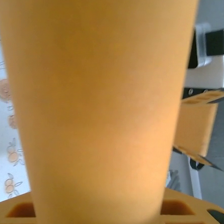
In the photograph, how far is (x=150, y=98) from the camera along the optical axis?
47mm

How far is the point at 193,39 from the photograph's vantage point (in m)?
0.195

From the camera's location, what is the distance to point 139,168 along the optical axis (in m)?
0.052

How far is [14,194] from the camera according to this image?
0.227m

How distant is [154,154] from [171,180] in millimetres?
736

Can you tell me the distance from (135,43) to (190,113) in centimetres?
10.0

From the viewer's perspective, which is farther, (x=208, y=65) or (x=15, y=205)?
(x=208, y=65)

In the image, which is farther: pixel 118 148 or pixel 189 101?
pixel 189 101

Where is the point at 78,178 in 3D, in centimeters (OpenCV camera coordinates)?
(-0.8, 1.7, 4.9)

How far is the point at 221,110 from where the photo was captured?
13.1cm

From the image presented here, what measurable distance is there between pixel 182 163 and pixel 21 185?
648 millimetres

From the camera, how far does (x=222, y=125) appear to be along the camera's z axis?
0.135m

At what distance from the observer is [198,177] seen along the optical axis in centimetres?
74.0

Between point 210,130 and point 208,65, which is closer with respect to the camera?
point 210,130

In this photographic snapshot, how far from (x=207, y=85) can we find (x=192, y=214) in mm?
184

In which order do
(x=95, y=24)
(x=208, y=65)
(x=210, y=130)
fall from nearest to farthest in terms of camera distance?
(x=95, y=24)
(x=210, y=130)
(x=208, y=65)

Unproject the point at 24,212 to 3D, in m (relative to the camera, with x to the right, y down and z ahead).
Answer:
(-0.032, 0.037, 0.069)

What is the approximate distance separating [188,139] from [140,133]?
93 millimetres

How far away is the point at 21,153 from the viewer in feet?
0.786

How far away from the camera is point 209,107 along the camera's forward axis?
126 millimetres

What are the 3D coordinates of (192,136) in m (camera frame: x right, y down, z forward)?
(0.051, 0.016, 0.130)

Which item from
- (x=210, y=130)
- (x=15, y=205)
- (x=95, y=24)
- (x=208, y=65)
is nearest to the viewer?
(x=95, y=24)
